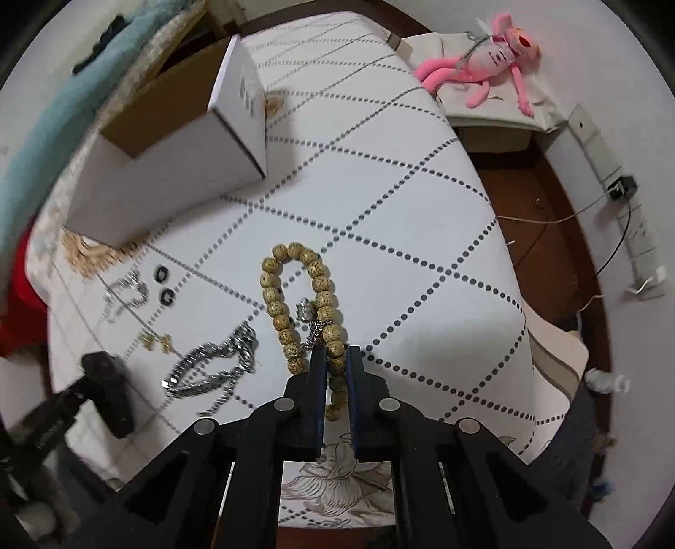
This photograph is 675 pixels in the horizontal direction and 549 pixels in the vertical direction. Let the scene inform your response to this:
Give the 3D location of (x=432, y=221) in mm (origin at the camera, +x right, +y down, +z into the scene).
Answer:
(55, -37, 137)

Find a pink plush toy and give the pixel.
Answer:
[494, 59]

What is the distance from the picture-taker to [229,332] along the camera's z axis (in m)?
0.148

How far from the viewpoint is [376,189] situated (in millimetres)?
147

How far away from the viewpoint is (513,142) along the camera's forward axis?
465mm

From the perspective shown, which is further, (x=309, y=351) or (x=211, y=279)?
(x=211, y=279)

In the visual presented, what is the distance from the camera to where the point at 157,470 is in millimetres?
45

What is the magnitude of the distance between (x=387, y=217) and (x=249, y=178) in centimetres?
9.6

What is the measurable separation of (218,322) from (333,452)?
0.103m

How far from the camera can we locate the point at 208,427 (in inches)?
2.55

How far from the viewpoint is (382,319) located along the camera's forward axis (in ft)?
0.436

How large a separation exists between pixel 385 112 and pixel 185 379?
0.772 feet

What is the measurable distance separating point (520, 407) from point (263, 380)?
5.85 inches

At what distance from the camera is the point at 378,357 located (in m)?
0.130

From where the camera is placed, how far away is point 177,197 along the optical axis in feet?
0.500

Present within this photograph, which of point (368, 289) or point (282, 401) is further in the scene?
point (368, 289)

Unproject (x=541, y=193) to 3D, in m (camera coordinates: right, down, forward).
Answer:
(0.584, -0.266, 0.530)

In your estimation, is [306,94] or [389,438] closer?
[389,438]

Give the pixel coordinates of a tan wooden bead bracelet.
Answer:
[295,296]
